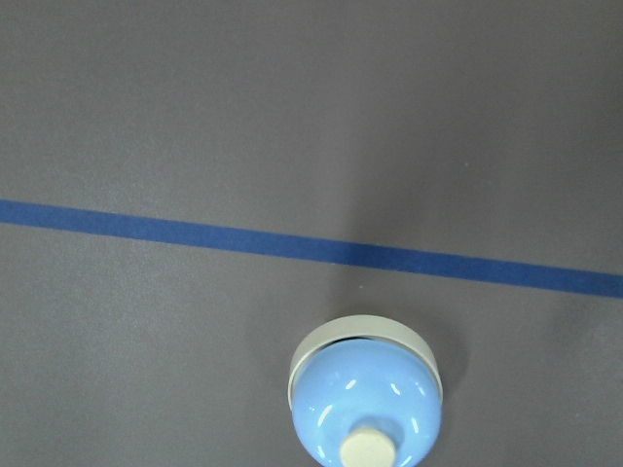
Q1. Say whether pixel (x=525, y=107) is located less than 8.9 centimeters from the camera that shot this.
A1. No.

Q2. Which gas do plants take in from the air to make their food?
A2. Carbon dioxide

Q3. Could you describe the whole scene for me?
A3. A plain grey surface fills the view, with a dark blue stripe running across it from left to right. Near the bottom edge sits a glossy, rounded light blue object with a cream knob and a cream rim. The rest of the surface is mostly empty.

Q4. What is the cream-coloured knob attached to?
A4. The cream knob is on the shiny light blue dome.

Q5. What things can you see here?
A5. A shiny light blue dome with a cream knob and a cream rim, and a dark blue stripe on a grey surface.

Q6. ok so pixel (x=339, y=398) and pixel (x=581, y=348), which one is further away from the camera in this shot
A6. Pixel (x=581, y=348).

